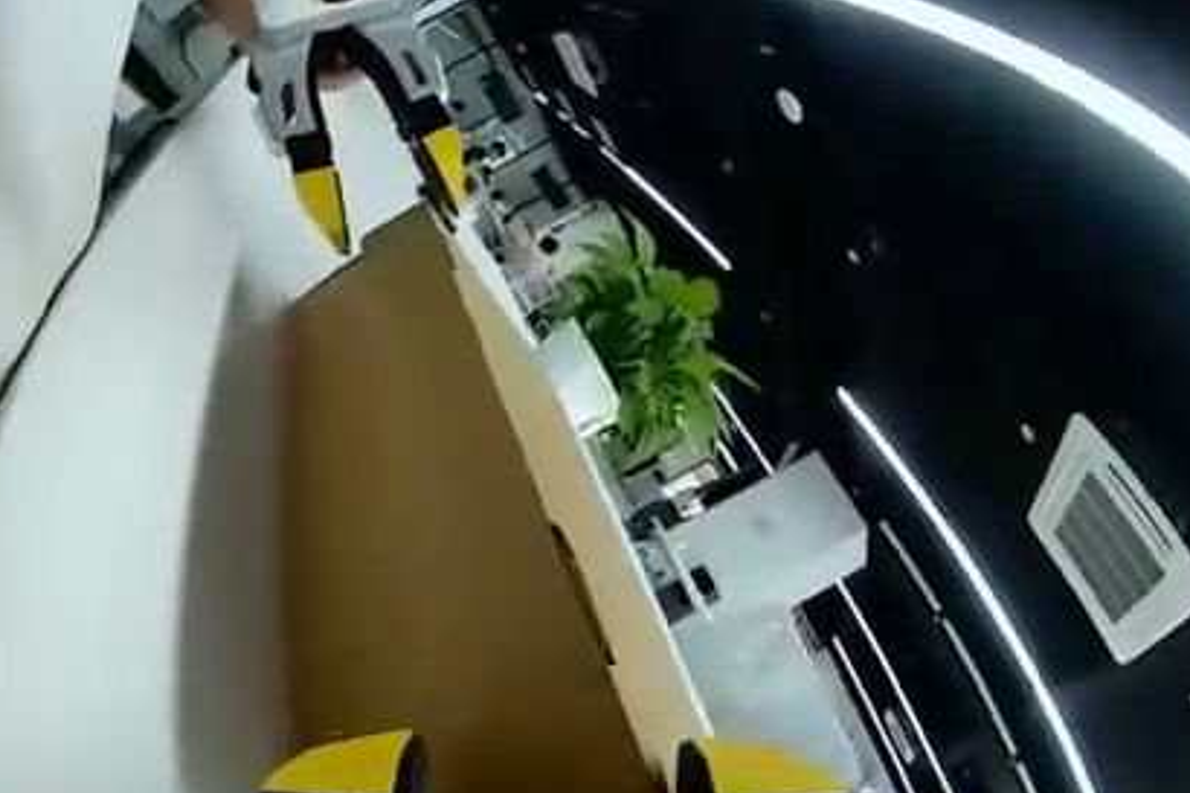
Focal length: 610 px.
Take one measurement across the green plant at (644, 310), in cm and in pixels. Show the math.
True size ≈ 35.4 cm
Opposite edges: (614, 235), (698, 443)
Apparent size = √((698 − 614)² + (443 − 235)²) = 224 px
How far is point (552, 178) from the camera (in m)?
5.298
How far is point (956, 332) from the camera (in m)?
2.540
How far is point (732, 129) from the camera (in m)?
3.552
